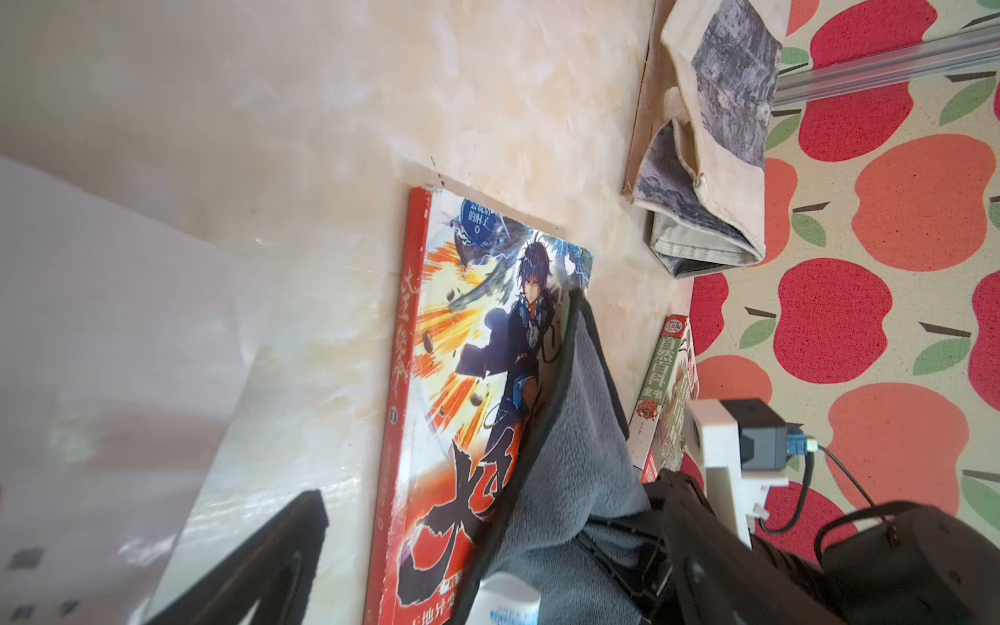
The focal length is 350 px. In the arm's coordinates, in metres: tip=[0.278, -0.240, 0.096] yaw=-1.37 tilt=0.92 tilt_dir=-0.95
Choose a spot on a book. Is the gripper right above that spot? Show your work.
Book: at (491, 276)
Where the gripper would land: (342, 415)
Offset right in the image ≈ 0.078 m
Offset up in the image ≈ 0.052 m
Image right, in the arm's axes = (cos(yaw), sin(yaw)) = (cos(-1.37), sin(-1.37)) = (0.199, -0.980)
Image up, in the arm's axes = (-sin(yaw), cos(yaw)) = (0.980, 0.199)
Move = offset right × image right + offset up × image up = 0.078 × (0.199, -0.980) + 0.052 × (0.980, 0.199) = (0.066, -0.066) m
Goal = tip + move = (0.278, -0.240) + (0.066, -0.066) = (0.344, -0.306) m
Length of the move = √(0.066² + (-0.066)²) = 0.093 m
Lined up (within 0.02 m)? 0.093 ≥ 0.02, so no
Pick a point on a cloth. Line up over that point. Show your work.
Cloth: at (696, 154)
Where the gripper would land: (342, 415)
Offset right in the image ≈ 0.285 m
Offset up in the image ≈ 0.141 m
Image right, in the arm's axes = (cos(yaw), sin(yaw)) = (cos(-1.37), sin(-1.37)) = (0.199, -0.980)
Image up, in the arm's axes = (-sin(yaw), cos(yaw)) = (0.980, 0.199)
Move = offset right × image right + offset up × image up = 0.285 × (0.199, -0.980) + 0.141 × (0.980, 0.199) = (0.195, -0.251) m
Goal = tip + move = (0.278, -0.240) + (0.195, -0.251) = (0.473, -0.491) m
Length of the move = √(0.195² + (-0.251)²) = 0.318 m
Already lined up (within 0.02 m)? 0.318 ≥ 0.02, so no
